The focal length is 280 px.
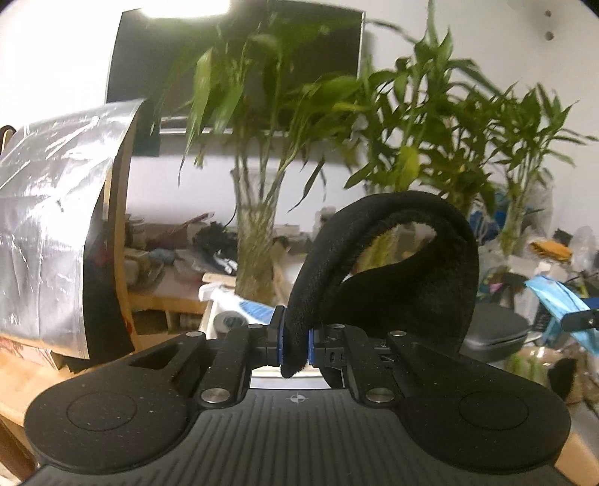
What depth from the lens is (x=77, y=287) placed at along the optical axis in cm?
34.3

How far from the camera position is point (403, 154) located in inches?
15.47

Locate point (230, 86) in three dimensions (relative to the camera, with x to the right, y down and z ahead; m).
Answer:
(-0.102, -0.252, 0.369)

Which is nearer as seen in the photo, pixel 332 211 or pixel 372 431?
pixel 372 431

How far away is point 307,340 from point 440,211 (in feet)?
0.283

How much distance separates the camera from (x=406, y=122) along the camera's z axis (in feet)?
1.401

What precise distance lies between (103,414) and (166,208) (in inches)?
43.43

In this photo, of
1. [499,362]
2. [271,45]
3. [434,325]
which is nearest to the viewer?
[434,325]

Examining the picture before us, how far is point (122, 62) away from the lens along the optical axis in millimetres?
701

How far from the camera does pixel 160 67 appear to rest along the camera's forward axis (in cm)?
74.6

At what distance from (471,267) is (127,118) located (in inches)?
24.31

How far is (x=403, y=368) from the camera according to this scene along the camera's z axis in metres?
0.073

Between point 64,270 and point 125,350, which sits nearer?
point 64,270

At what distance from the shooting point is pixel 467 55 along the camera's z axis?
840 mm

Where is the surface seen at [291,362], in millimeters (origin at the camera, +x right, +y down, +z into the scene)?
(-2, 48, 111)

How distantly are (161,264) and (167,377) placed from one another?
0.888 metres

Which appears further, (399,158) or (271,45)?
(399,158)

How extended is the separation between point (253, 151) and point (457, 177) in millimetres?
430

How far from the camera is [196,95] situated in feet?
1.100

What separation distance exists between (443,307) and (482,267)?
623 mm

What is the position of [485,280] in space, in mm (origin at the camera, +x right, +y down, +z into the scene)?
(498, 82, 610)

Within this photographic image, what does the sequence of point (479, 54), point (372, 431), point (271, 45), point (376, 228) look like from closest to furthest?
point (372, 431) < point (376, 228) < point (271, 45) < point (479, 54)

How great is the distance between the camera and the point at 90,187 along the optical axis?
384 mm
